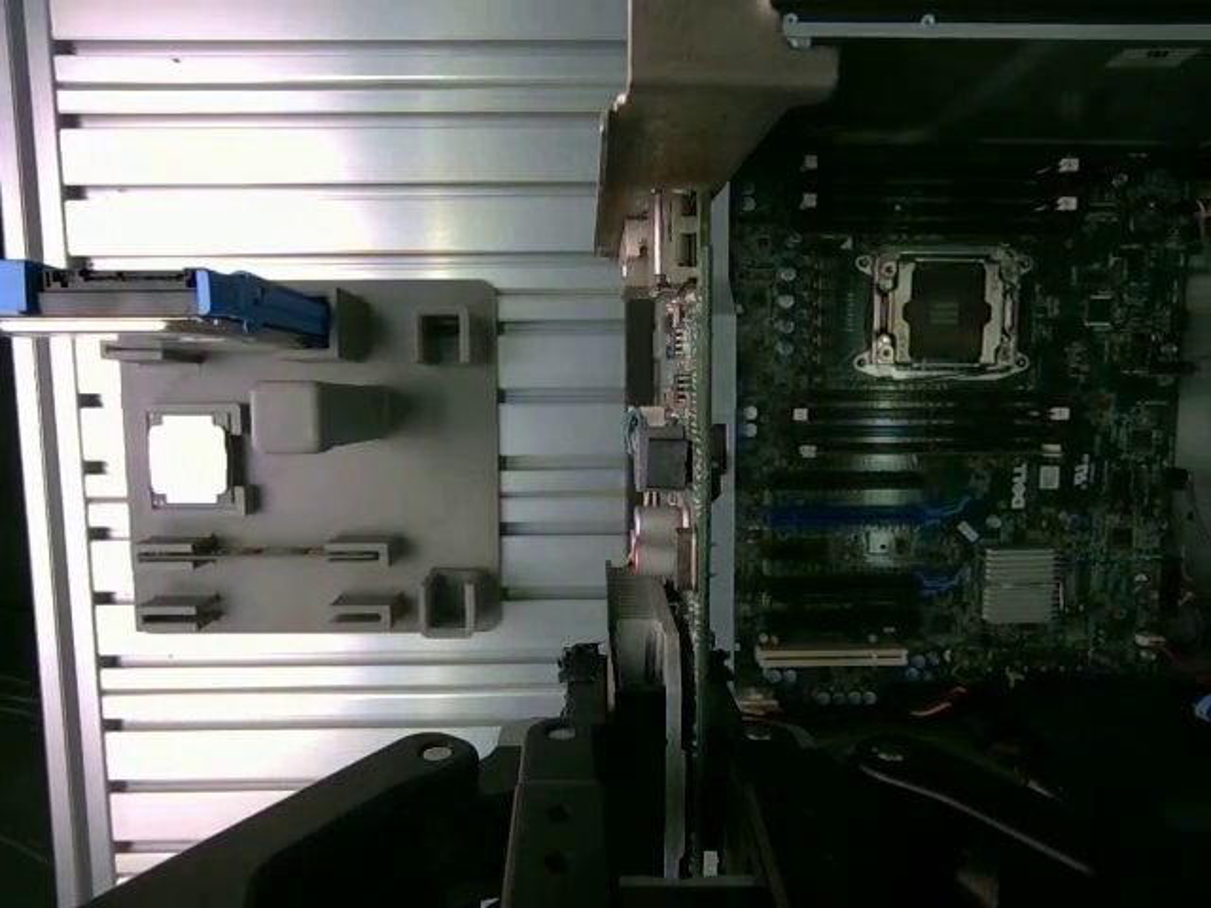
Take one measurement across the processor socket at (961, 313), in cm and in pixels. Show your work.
True size ≈ 8.3 cm
Edges: (873, 313), (1018, 313)
Apparent size = 1018 − 873 = 145 px
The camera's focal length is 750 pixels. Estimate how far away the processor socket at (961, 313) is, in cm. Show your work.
Depth = focal length × true size / apparent size = 750 × 8.3 / 145 = 42.9 cm
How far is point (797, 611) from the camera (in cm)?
43.7
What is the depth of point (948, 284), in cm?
41.8
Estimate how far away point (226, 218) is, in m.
0.429
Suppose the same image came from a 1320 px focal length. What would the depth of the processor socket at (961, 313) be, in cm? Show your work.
Depth = focal length × true size / apparent size = 1320 × 8.3 / 145 = 75.6 cm
